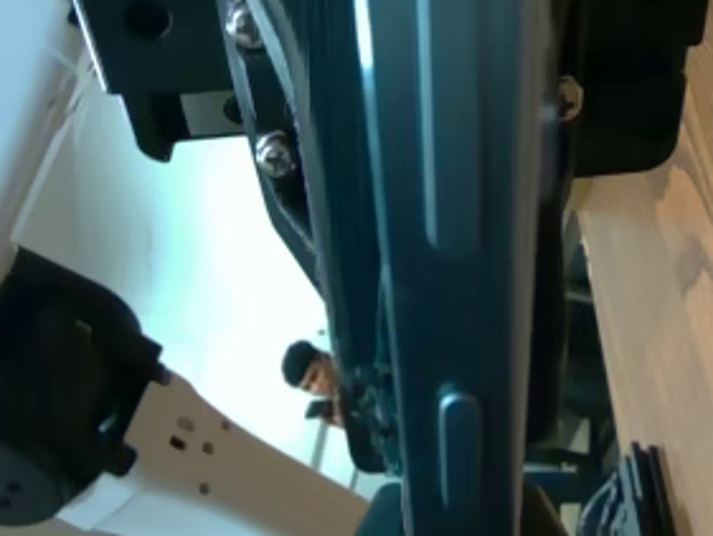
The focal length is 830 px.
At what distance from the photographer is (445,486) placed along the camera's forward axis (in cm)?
6.6

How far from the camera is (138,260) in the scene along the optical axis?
314.3cm

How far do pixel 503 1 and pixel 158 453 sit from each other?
350mm

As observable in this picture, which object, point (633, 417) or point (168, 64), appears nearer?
point (168, 64)

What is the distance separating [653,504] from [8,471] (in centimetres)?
39.3

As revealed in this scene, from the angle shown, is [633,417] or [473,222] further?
[633,417]

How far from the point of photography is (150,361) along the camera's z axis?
1.262ft

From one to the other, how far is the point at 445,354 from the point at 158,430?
33.4 centimetres

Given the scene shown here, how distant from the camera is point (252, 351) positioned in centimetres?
322.8

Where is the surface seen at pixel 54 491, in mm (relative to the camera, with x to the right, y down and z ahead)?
(-116, 87, 346)

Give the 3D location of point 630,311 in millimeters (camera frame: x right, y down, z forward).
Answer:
(234, 37, 681)

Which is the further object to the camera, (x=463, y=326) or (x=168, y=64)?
(x=168, y=64)

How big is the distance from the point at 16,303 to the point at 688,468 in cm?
40.1

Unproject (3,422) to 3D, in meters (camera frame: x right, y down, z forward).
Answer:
(-0.130, 0.057, 0.333)

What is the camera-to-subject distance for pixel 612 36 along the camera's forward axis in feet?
0.448

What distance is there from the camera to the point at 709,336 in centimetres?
51.6

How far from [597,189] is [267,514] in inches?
22.88

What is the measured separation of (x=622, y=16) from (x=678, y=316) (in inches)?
18.91

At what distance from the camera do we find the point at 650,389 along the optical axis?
0.602 meters

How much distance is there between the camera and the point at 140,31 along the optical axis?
130 mm

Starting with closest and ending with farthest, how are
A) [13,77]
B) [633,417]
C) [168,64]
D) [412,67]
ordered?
[412,67] → [168,64] → [13,77] → [633,417]

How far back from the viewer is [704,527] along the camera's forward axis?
480 millimetres

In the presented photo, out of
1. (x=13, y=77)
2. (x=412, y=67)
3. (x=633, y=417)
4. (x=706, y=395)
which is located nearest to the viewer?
(x=412, y=67)
